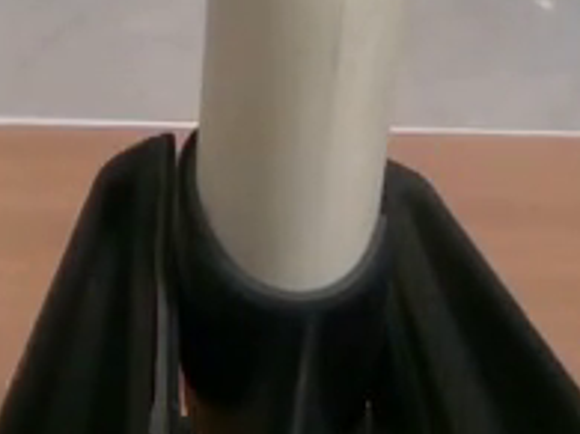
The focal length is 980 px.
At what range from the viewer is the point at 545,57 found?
2.532 feet

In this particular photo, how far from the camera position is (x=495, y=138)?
802mm

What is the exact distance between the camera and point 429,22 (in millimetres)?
716

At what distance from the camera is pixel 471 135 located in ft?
2.589

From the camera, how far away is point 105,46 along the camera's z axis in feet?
2.187

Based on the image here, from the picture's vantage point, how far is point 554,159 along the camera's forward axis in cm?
78.7
